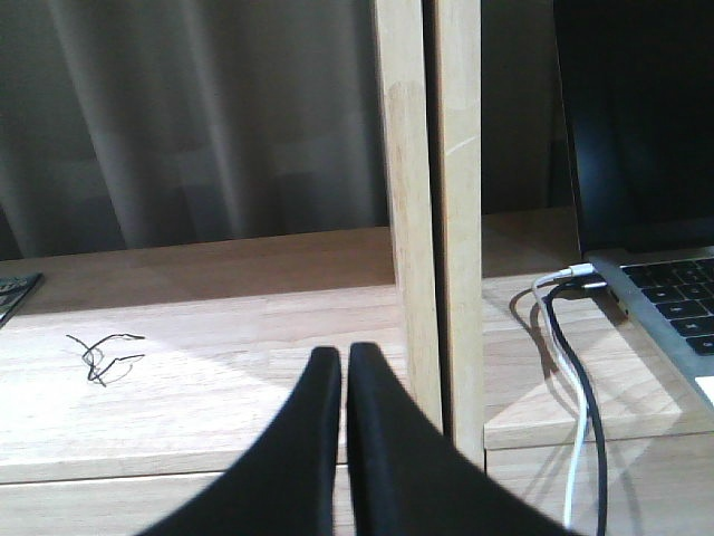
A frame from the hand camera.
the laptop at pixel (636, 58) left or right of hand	Right
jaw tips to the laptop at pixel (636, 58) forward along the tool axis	0.372 m
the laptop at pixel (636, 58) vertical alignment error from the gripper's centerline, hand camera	0.046 m up
